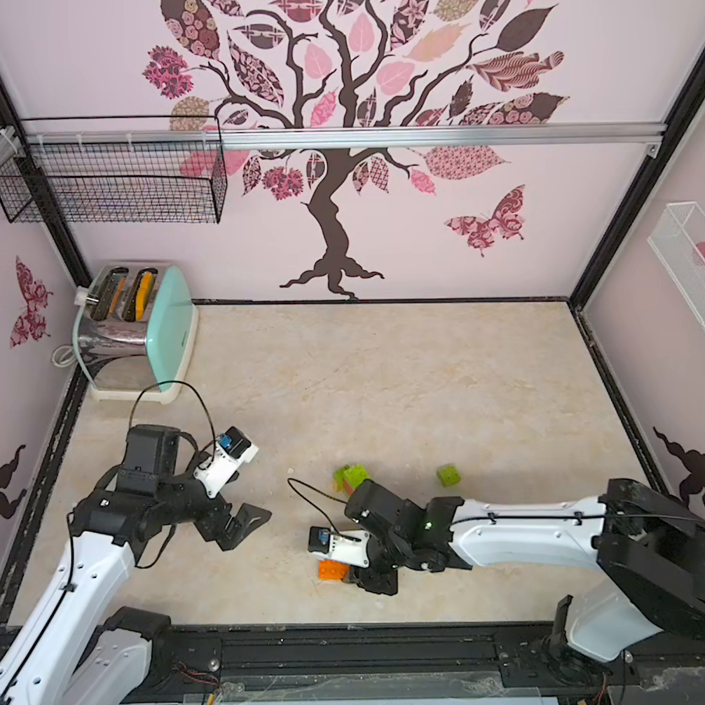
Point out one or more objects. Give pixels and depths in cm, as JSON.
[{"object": "orange long lego brick", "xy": [329, 570], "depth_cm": 83.2}, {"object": "long green lego brick", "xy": [349, 478], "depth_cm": 82.0}, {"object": "mint green toaster", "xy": [136, 326], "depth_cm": 95.1}]
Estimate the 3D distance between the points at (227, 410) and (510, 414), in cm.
58.1
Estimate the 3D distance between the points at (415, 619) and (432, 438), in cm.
33.0
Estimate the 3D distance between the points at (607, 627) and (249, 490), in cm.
58.0
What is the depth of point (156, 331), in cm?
95.0
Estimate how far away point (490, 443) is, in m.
1.011
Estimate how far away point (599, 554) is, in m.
0.452
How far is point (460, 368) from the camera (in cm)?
111.2
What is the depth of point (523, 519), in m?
0.539
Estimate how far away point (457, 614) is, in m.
0.804
